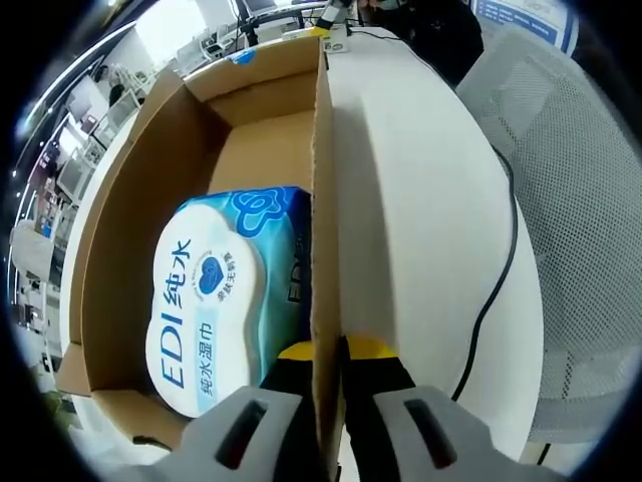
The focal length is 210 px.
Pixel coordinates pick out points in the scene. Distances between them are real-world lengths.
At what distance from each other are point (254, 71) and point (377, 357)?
242 mm

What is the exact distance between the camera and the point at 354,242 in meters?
0.142

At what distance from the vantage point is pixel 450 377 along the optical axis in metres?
0.101

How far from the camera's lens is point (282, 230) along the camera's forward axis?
9.3 centimetres

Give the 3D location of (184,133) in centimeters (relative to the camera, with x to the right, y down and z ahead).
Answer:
(-14.7, -11.0, 14.9)

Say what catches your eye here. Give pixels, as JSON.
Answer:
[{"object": "corrugated cardboard box", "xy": [323, 201]}]

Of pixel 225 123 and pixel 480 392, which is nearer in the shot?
pixel 480 392

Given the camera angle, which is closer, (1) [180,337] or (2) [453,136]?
(1) [180,337]

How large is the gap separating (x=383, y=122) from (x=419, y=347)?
199 mm

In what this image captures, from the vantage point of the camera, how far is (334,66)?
24.7 centimetres

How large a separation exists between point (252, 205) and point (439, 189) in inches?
5.36

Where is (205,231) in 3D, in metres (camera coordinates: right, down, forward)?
(-0.060, -0.006, 0.086)

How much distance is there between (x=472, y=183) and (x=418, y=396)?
0.167 metres

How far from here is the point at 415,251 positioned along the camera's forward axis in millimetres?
134

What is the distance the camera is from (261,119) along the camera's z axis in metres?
0.204

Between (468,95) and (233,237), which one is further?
(468,95)

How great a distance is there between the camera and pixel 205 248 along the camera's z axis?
83 millimetres

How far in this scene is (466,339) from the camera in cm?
10.8
